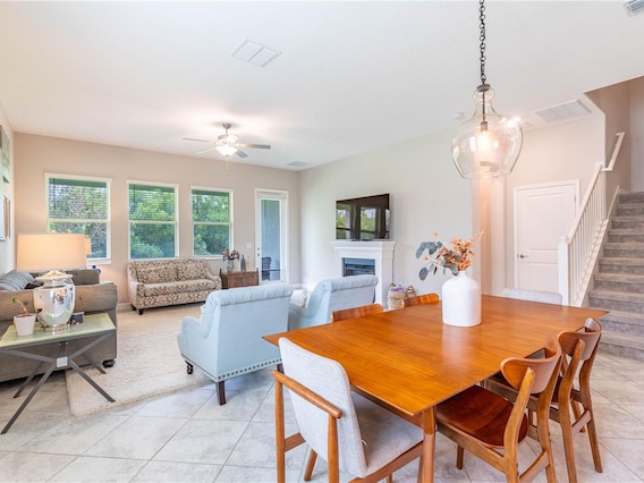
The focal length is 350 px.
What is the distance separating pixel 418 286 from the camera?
218 inches

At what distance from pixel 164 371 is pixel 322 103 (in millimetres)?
3282

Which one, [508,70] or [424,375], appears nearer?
[424,375]

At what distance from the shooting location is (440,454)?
1.99 metres

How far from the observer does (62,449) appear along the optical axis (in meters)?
2.10

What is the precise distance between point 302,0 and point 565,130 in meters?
4.37

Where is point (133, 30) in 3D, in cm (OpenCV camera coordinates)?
(-142, -160, 265)

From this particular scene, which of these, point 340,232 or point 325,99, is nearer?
point 325,99

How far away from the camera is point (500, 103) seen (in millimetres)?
4064

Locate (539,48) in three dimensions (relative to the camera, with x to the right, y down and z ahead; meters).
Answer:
(1.82, -1.61, 2.85)

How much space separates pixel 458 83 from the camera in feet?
11.5

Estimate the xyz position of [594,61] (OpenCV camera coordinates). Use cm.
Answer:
(248, -163, 308)

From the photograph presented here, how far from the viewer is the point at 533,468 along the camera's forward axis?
137cm

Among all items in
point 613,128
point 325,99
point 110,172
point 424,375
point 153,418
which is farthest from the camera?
point 110,172

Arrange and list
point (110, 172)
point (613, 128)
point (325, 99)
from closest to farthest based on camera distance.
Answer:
point (325, 99), point (613, 128), point (110, 172)

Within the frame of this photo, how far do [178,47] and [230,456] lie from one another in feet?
9.96

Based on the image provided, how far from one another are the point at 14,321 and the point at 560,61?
4969 mm

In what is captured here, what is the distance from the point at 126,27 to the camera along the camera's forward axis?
2.62 meters

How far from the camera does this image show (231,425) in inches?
91.9

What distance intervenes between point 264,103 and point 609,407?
4.26 m

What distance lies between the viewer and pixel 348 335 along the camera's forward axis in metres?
1.81

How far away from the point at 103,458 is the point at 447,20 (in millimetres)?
3615

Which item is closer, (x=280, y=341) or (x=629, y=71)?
(x=280, y=341)
